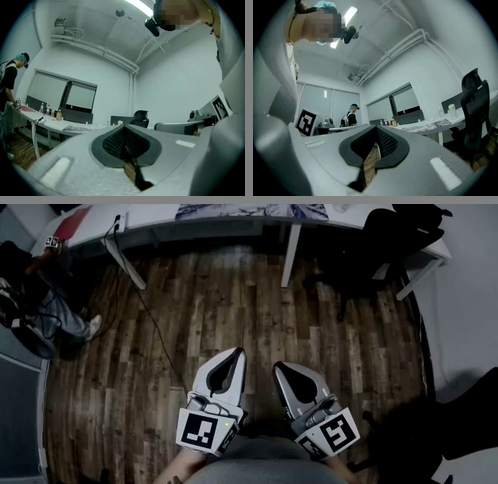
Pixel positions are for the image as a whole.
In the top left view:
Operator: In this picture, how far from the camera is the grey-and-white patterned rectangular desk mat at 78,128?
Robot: Its depth is about 0.69 m.
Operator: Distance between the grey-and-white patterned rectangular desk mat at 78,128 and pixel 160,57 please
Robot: I'd say 2.83 m.
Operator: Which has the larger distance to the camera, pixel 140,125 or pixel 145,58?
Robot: pixel 145,58
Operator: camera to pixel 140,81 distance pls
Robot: Looks like 2.11 m.
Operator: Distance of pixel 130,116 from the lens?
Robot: The camera is 1.68 m from pixel 130,116.
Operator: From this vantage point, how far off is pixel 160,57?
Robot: Roughly 1.58 m from the viewpoint.
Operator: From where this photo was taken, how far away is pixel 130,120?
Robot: The depth is 1.65 m.
